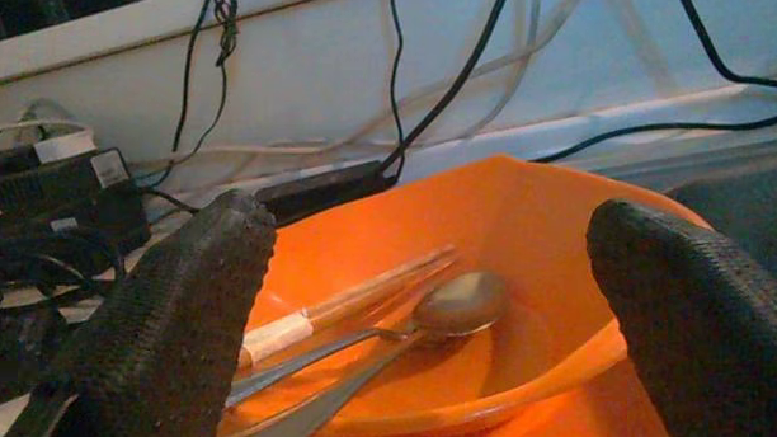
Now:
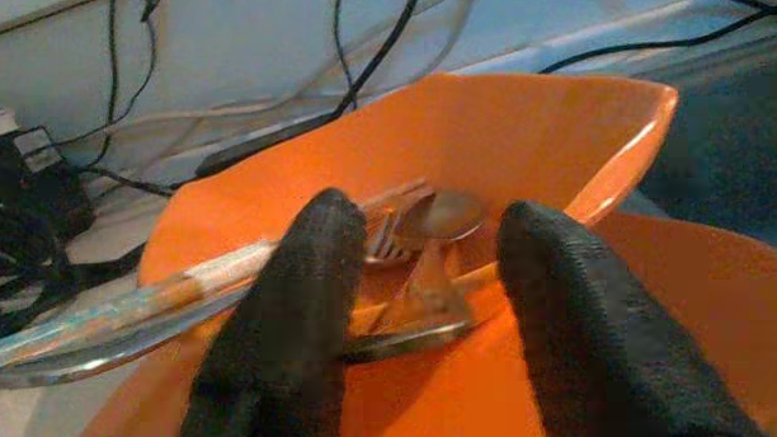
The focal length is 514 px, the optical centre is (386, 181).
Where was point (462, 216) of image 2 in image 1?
[497, 294]
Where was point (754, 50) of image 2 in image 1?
out of view
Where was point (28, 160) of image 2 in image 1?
[101, 178]
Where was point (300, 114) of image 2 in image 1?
[350, 159]
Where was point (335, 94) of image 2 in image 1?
[385, 144]
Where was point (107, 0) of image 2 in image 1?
[187, 38]
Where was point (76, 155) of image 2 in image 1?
[142, 174]
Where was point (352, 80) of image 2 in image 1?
[403, 135]
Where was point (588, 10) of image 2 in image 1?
[639, 87]
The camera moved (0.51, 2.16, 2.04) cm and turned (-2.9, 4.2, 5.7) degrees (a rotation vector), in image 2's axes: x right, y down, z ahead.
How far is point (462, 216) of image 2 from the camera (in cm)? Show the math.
Match in image 1: (497, 294)
Lens distortion: small
Corrected for the turn = (497, 294) rotated by (2.9, -4.2, -5.7) degrees = (466, 256)
Disparity in y = 256 − 216 = 40 px
Pixels from centre = 256 − 181 = 75 px
Depth = (focal length × move down − pixels from centre × move ahead) / disparity = (514 × 2.16 − 75 × 2.04) / 40 = (1110.24 − 153) / 40 = 957.24 / 40 = 23.9 cm
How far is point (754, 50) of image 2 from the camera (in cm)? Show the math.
Match in image 1: out of view, so can't triangulate
Depth by eye ≈ 38.9 cm
